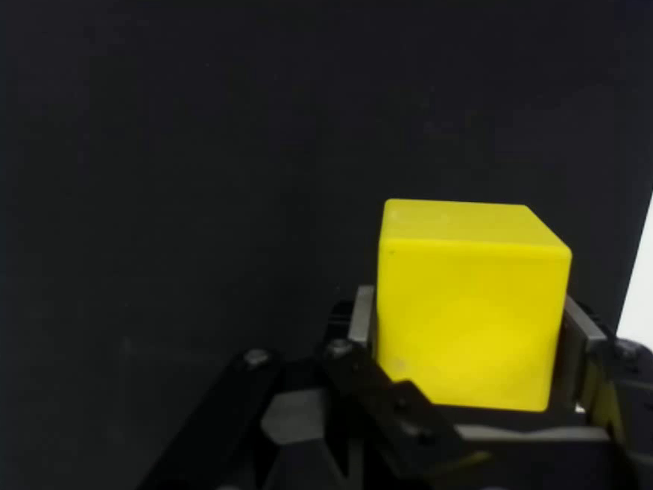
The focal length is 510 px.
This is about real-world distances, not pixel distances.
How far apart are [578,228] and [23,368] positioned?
0.351m

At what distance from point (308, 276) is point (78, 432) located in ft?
0.637

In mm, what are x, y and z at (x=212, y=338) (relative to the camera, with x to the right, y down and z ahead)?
(-68, 56, 309)

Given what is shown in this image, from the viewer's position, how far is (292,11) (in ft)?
0.879

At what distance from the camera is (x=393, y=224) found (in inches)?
5.97

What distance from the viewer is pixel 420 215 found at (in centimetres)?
16.3

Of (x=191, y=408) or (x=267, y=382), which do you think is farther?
(x=191, y=408)

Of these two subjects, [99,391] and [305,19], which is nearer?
[305,19]

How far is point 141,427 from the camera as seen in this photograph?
332mm

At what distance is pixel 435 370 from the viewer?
14.8 centimetres

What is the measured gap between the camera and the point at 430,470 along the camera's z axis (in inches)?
3.03

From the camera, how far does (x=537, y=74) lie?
0.245 meters

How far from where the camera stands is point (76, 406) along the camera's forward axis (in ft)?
1.120

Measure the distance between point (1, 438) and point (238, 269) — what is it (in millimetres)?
219

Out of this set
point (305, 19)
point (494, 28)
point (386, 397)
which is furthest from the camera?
point (305, 19)

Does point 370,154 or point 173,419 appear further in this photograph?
point 173,419

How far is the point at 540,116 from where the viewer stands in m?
0.247

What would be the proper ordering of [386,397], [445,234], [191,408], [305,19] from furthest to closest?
[191,408], [305,19], [445,234], [386,397]

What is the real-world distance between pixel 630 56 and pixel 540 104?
0.146 feet

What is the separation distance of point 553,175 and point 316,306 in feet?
0.473

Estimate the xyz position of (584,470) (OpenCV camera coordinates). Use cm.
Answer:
(4.3, 3.8, 8.2)

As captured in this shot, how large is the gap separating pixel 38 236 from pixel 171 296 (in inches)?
3.70

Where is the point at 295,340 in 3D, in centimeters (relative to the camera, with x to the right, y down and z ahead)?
(-1.8, 5.5, 29.7)
